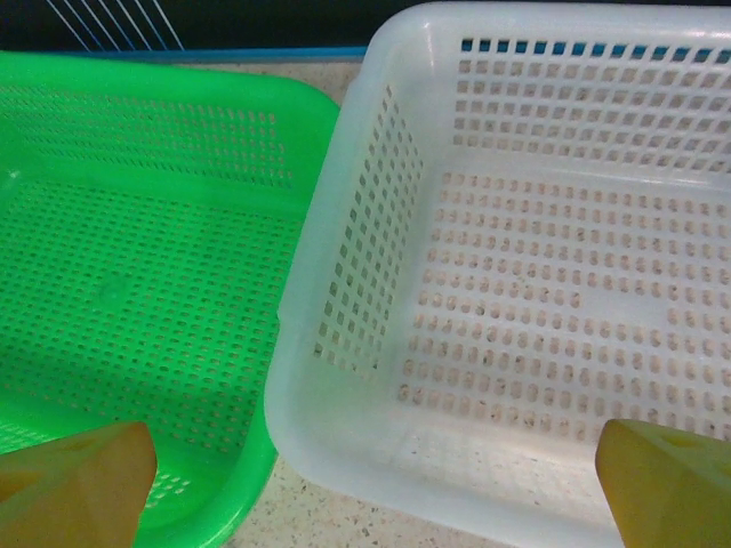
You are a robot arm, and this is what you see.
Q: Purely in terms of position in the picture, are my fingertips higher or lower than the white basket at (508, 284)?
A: lower
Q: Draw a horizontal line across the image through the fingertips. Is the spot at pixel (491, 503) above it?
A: no
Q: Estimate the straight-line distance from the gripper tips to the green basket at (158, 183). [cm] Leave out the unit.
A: 34.1
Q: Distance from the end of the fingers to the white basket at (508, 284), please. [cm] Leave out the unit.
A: 22.2
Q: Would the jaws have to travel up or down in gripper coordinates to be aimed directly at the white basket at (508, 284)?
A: down
